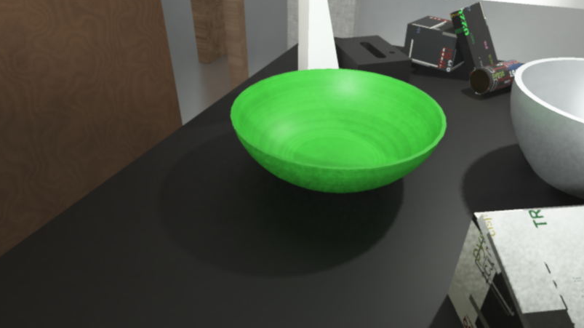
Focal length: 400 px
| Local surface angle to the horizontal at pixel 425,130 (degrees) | 61° |
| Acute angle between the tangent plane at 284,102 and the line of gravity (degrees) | 37° |
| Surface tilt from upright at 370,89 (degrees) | 26° |
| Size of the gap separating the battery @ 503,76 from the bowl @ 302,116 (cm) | 15.4 cm |
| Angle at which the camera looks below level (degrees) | 35° |
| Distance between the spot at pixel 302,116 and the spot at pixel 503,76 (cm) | 26.4 cm |
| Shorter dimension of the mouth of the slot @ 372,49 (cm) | 1.3 cm |
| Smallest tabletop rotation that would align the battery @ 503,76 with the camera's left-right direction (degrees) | 27° |
